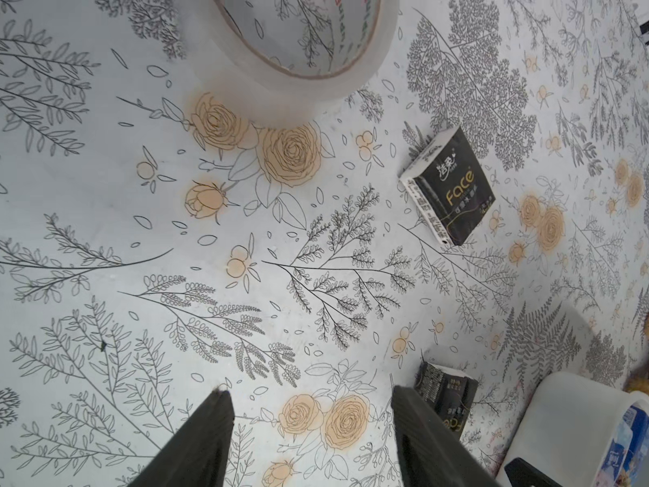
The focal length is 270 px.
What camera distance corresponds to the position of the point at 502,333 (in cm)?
27.6

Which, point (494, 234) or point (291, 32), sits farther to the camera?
point (494, 234)

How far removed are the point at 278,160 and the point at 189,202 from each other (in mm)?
54

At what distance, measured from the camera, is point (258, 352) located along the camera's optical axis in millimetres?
166

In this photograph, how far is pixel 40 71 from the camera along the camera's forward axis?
0.11 meters

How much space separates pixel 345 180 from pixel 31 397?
193 mm

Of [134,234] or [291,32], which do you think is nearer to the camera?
[134,234]

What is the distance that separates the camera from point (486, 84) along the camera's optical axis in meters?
0.23

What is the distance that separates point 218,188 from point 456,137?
15.5cm

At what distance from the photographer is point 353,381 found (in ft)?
0.66

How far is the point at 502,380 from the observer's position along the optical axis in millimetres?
285

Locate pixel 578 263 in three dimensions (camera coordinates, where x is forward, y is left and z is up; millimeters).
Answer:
(324, -280, -21)

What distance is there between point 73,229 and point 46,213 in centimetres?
1.1

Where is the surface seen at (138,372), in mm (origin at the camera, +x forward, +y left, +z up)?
(137, 98, -63)

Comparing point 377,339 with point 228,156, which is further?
point 377,339

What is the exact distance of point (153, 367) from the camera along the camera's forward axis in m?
0.14

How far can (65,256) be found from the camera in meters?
0.12

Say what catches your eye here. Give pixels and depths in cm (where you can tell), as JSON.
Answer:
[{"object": "angled packet", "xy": [449, 185], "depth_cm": 18.8}, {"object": "clear tape roll", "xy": [293, 63]}, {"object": "half-hidden packet", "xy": [446, 395], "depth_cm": 21.2}]
